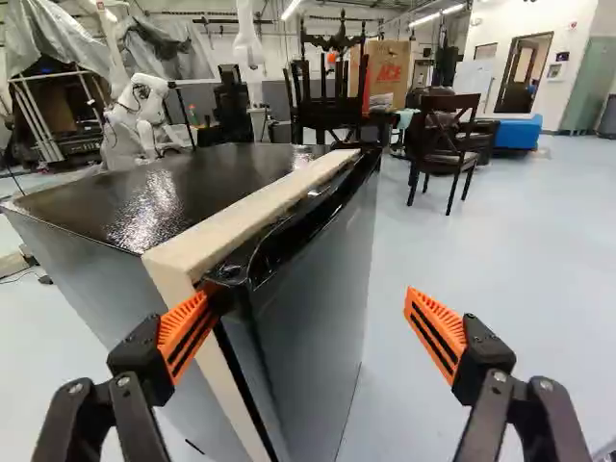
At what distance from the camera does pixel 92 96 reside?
133.18 inches

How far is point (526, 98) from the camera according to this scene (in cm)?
474.6

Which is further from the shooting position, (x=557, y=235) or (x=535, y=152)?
(x=535, y=152)

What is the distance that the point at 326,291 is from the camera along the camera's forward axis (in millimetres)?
302

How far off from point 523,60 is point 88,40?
299.54 inches

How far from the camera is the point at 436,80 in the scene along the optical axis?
12.500 ft

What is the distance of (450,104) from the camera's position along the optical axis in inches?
65.82

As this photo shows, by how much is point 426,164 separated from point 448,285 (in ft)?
3.89

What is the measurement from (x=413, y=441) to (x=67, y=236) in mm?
953

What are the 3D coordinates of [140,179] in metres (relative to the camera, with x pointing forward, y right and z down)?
(0.343, -0.266, -0.091)

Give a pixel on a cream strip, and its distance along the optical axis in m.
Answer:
(250,207), 0.232 m

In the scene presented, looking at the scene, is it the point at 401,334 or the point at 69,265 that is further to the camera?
the point at 401,334

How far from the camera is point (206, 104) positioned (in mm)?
2691

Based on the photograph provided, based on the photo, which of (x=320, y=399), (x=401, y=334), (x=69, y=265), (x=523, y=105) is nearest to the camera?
(x=69, y=265)

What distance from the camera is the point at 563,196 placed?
2.19m

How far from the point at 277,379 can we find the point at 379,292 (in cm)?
111.4

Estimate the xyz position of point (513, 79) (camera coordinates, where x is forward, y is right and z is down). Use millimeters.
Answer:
(4855, 4246, -3481)

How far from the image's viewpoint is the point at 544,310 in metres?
1.08
